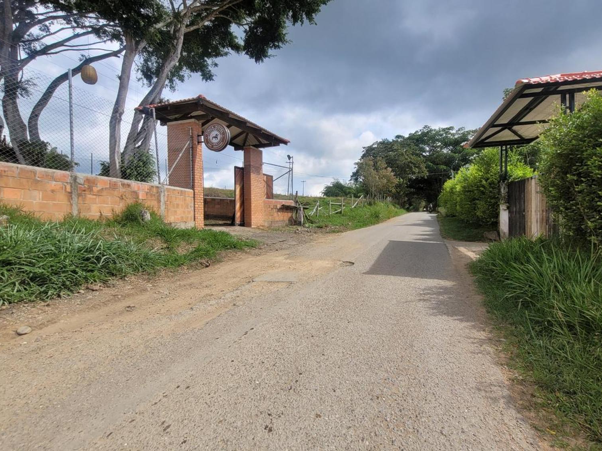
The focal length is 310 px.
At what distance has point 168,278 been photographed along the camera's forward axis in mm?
4875

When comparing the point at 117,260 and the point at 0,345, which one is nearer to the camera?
the point at 0,345

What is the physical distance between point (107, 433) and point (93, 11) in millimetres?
12002

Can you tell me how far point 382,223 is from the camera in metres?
20.0

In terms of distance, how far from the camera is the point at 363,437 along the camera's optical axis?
1.59 metres

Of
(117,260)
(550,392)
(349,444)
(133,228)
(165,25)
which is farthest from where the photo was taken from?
(165,25)

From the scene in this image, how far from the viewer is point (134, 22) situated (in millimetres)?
9717

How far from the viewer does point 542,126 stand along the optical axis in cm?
792

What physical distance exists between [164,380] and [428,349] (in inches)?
77.8

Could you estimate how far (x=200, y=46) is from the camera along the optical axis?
44.2 ft

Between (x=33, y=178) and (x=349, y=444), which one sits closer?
(x=349, y=444)

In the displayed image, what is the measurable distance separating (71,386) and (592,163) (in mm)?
5246

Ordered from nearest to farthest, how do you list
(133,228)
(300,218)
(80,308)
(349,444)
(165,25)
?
(349,444)
(80,308)
(133,228)
(165,25)
(300,218)

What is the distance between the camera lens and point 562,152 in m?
3.97

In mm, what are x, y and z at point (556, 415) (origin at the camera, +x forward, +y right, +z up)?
(1723, 1433, -1063)

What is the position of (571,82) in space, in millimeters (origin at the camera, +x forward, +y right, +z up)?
(5571, 4907, 2601)

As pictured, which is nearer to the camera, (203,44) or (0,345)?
(0,345)

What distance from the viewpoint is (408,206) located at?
47491mm

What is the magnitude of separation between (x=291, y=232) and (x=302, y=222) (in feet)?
7.06

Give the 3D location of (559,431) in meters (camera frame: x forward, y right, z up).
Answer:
(1.61, 1.36, -1.08)

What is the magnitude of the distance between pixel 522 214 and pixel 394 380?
7.01 metres

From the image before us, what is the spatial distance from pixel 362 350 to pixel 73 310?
3056 mm

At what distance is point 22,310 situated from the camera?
129 inches
